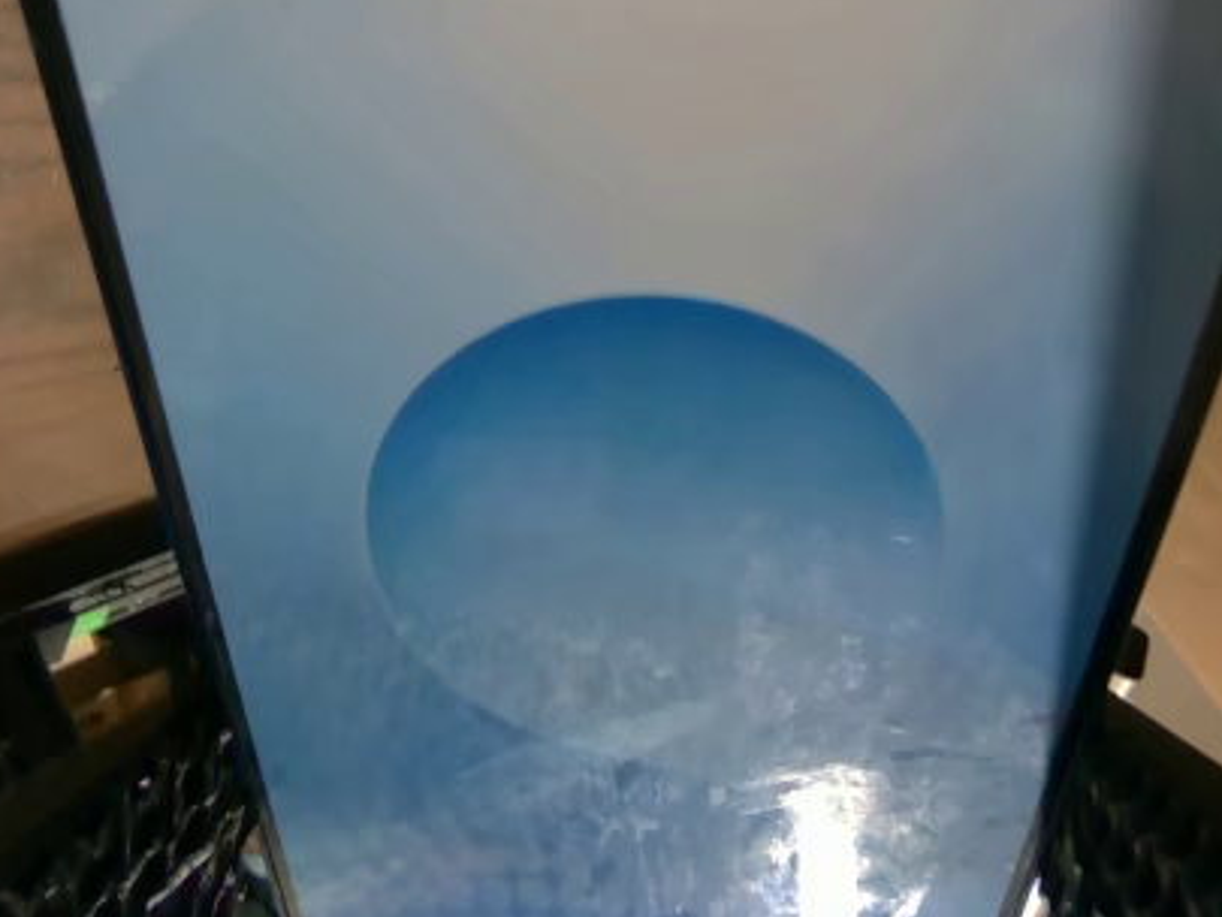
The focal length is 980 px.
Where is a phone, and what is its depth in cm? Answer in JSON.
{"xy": [680, 185], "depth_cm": 6.7}
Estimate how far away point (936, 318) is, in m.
0.070
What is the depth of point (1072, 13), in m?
0.061
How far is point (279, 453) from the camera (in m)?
0.076
